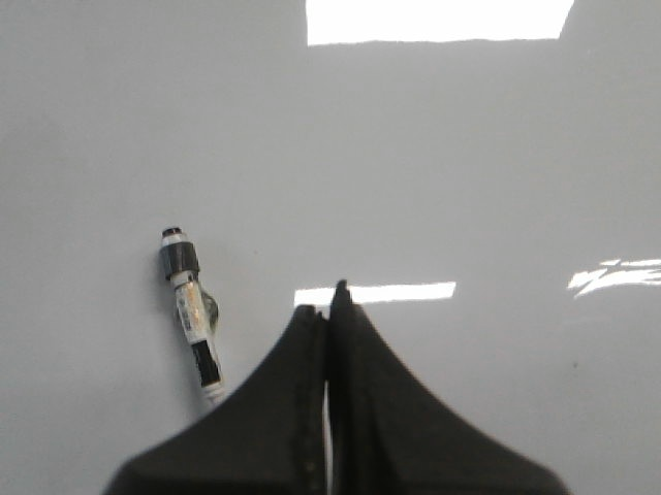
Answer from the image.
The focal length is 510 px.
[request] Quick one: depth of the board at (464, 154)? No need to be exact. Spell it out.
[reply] seventeen inches
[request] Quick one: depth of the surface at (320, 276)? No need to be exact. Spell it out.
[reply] fifteen inches
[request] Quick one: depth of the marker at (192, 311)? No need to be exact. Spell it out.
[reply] fourteen inches
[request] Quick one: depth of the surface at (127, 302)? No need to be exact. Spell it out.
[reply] fourteen inches
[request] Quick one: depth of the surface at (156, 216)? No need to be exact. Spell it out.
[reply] fifteen inches
